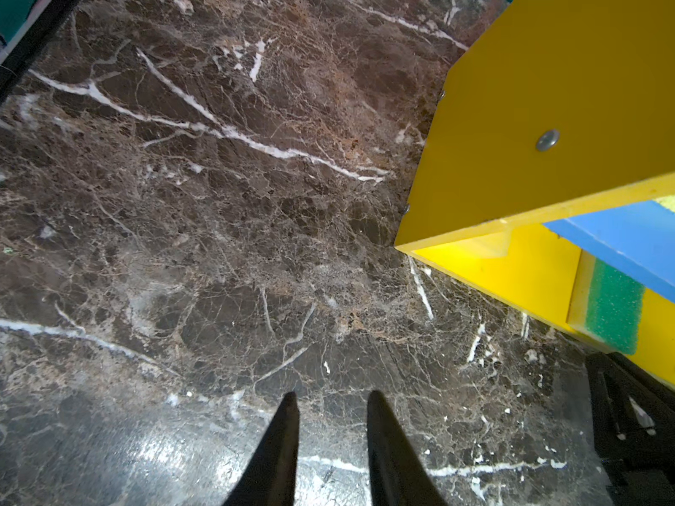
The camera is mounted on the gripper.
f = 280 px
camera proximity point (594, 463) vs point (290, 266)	point (290, 266)
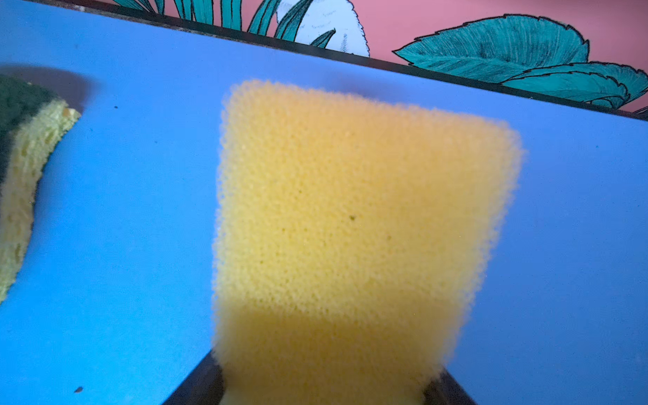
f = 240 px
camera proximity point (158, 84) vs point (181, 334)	point (181, 334)
